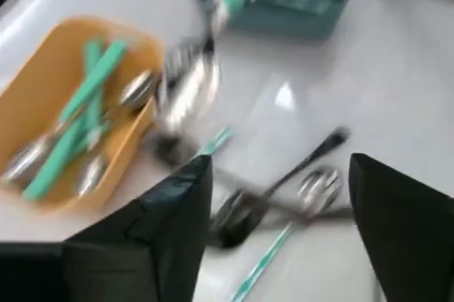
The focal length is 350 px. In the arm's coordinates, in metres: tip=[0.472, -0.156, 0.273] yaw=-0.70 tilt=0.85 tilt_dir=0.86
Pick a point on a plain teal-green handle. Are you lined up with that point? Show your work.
Plain teal-green handle: at (110, 57)
Spot straight below the gripper: (253, 260)
Error right in the picture: about -0.162 m
Error up in the picture: about 0.209 m
Picture right, in the arm's axes = (cos(yaw), sin(yaw)) = (cos(-0.70), sin(-0.70)) = (0.765, -0.644)
Picture up, in the arm's axes = (-sin(yaw), cos(yaw)) = (0.644, 0.765)
Move = error right * picture right + error up * picture up = -0.162 * (0.765, -0.644) + 0.209 * (0.644, 0.765) = (0.011, 0.264) m
New position = tip + move = (0.472, -0.156) + (0.011, 0.264) = (0.483, 0.108) m
Distance to move = sqrt(0.011^2 + 0.264^2) = 0.264 m
Lined up (within 0.02 m)? 0.264 >= 0.02, so no
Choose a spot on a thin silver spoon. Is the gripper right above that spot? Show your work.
Thin silver spoon: at (322, 183)
Spot straight below the gripper: (253, 260)
Error right in the picture: about 0.075 m
Error up in the picture: about 0.075 m
Picture right, in the arm's axes = (cos(yaw), sin(yaw)) = (cos(-0.70), sin(-0.70)) = (0.765, -0.644)
Picture up, in the arm's axes = (-sin(yaw), cos(yaw)) = (0.644, 0.765)
Move = error right * picture right + error up * picture up = 0.075 * (0.765, -0.644) + 0.075 * (0.644, 0.765) = (0.106, 0.009) m
New position = tip + move = (0.472, -0.156) + (0.106, 0.009) = (0.578, -0.147) m
Distance to move = sqrt(0.106^2 + 0.009^2) = 0.106 m
Lined up (within 0.02 m)? 0.106 >= 0.02, so no
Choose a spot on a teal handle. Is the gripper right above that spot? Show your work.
Teal handle: at (280, 239)
Spot straight below the gripper: (253, 260)
Error right in the picture: about 0.027 m
Error up in the picture: about 0.020 m
Picture right, in the arm's axes = (cos(yaw), sin(yaw)) = (cos(-0.70), sin(-0.70)) = (0.765, -0.644)
Picture up, in the arm's axes = (-sin(yaw), cos(yaw)) = (0.644, 0.765)
Move = error right * picture right + error up * picture up = 0.027 * (0.765, -0.644) + 0.020 * (0.644, 0.765) = (0.034, -0.002) m
New position = tip + move = (0.472, -0.156) + (0.034, -0.002) = (0.506, -0.158) m
Distance to move = sqrt(0.034^2 + (-0.002)^2) = 0.034 m
Lined up (within 0.02 m)? 0.034 >= 0.02, so no
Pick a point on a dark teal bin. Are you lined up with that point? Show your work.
Dark teal bin: at (266, 18)
Spot straight below the gripper: (253, 260)
Error right in the picture: about 0.018 m
Error up in the picture: about 0.272 m
Picture right, in the arm's axes = (cos(yaw), sin(yaw)) = (cos(-0.70), sin(-0.70)) = (0.765, -0.644)
Picture up, in the arm's axes = (-sin(yaw), cos(yaw)) = (0.644, 0.765)
Move = error right * picture right + error up * picture up = 0.018 * (0.765, -0.644) + 0.272 * (0.644, 0.765) = (0.189, 0.196) m
New position = tip + move = (0.472, -0.156) + (0.189, 0.196) = (0.661, 0.040) m
Distance to move = sqrt(0.189^2 + 0.196^2) = 0.272 m
Lined up (within 0.02 m)? 0.272 >= 0.02, so no
